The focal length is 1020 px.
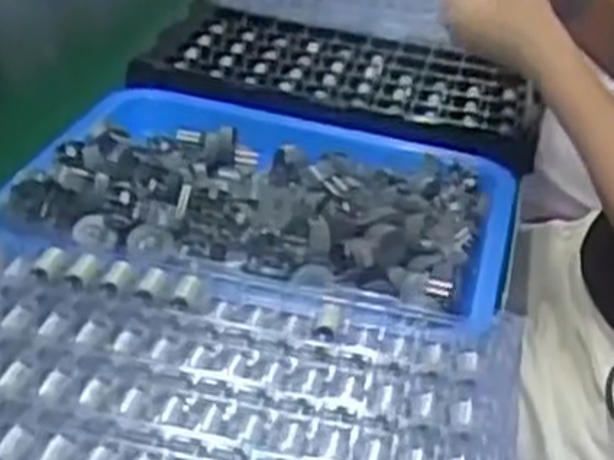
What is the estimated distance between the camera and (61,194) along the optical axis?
2.137 feet

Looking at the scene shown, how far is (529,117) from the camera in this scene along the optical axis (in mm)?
916

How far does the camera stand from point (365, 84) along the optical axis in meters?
0.937

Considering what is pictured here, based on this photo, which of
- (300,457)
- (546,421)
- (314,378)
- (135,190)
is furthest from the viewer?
(546,421)

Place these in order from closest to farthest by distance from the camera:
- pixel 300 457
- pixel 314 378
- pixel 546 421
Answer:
pixel 300 457, pixel 314 378, pixel 546 421

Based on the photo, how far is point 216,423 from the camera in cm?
50.0

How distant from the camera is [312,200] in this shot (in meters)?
0.692

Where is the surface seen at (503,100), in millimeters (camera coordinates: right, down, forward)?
(183, -121, 949)

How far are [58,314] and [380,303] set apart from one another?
0.181 m

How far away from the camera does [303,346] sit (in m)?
0.529

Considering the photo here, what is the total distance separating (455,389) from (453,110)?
441mm

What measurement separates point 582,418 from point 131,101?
454mm

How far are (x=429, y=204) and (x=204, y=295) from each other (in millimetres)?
197

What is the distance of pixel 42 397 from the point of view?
481 millimetres

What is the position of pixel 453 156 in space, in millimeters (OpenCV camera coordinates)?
(118, -59, 819)

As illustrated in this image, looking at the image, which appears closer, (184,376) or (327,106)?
(184,376)

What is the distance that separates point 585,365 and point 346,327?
37.4cm

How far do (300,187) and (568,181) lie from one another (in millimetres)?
645

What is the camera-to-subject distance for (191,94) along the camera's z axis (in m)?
0.843

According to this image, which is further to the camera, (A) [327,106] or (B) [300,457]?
(A) [327,106]

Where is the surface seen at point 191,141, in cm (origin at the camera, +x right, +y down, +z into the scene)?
(-8.0, -6.2, 71.3)

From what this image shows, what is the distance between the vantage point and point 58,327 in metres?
0.540
